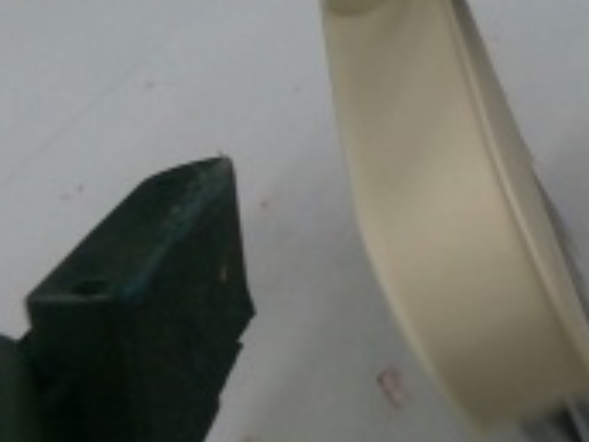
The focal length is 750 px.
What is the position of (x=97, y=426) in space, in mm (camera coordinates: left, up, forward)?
(21, -22, 84)

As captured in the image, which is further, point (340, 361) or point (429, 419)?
point (340, 361)

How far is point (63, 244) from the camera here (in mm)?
303

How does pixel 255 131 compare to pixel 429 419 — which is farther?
pixel 255 131

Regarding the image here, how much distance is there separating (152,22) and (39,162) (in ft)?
0.36

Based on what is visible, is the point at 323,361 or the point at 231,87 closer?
the point at 323,361

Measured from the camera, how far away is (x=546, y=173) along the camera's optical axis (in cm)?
28.1

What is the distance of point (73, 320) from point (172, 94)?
292mm

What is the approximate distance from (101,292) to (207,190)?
0.087 ft

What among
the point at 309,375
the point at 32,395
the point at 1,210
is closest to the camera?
the point at 32,395

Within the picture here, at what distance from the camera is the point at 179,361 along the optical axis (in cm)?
9.1

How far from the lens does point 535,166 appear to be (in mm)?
284

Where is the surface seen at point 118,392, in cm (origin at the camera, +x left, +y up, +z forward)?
(1.8, -1.8, 8.2)

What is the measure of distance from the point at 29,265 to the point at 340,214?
0.12m

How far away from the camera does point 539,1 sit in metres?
0.37

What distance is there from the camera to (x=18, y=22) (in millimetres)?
434

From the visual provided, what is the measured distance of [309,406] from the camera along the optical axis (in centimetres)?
23.1

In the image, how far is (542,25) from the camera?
13.95 inches

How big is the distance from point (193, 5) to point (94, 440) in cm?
36.4

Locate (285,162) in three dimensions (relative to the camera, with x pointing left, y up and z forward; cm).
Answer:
(0.2, 2.4, 31.4)

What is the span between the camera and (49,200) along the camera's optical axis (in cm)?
32.5

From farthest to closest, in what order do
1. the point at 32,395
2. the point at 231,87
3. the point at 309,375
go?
the point at 231,87, the point at 309,375, the point at 32,395

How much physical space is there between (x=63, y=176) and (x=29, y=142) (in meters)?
0.03
